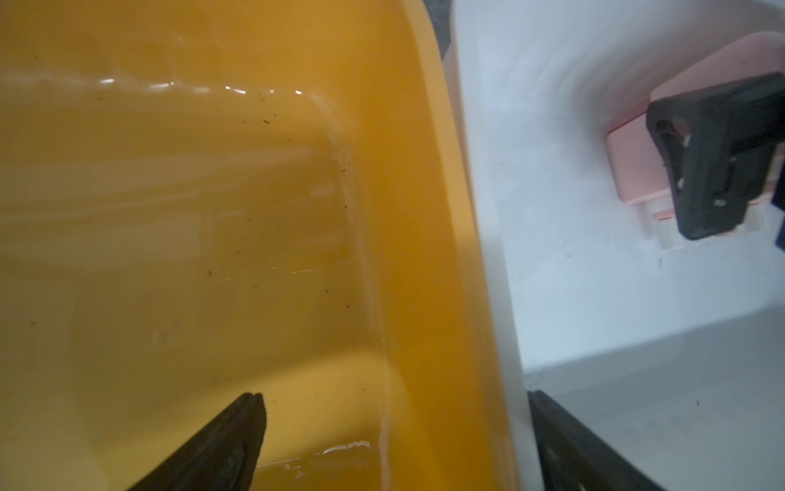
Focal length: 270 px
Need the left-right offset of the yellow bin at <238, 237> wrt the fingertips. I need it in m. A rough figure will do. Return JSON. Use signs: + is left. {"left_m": 0.07}
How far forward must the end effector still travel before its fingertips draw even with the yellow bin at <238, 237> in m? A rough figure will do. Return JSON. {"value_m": 0.05}
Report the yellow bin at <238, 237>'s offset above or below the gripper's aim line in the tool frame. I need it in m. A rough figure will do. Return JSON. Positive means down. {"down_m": -0.04}
